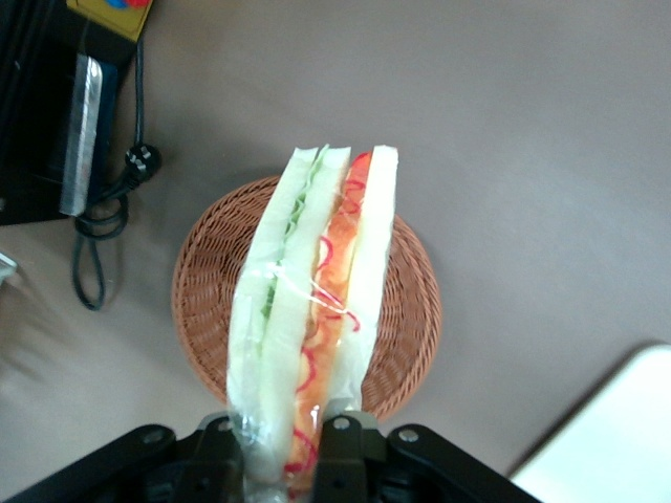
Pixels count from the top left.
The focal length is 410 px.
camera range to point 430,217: 445 mm
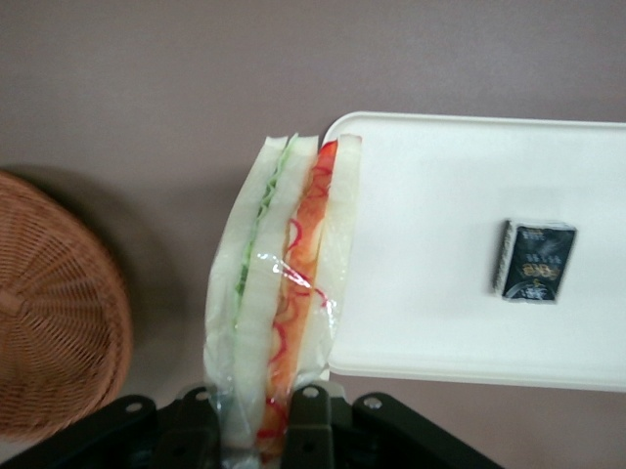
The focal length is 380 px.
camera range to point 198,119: 349 mm
